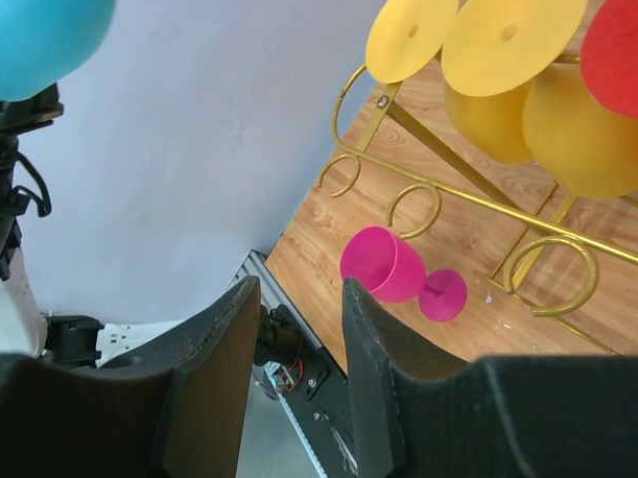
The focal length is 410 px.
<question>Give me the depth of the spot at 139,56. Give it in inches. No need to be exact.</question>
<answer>Its depth is about 27 inches.</answer>
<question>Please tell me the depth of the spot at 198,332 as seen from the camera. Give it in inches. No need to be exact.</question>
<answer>4 inches from the camera.</answer>
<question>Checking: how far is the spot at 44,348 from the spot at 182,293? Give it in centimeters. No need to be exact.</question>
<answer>40 centimeters or so.</answer>
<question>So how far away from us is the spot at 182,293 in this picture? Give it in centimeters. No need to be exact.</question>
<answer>The spot at 182,293 sits about 95 centimeters away.</answer>
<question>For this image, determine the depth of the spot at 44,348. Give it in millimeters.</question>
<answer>It's 548 millimeters away.</answer>
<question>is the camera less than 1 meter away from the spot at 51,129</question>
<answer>Yes.</answer>
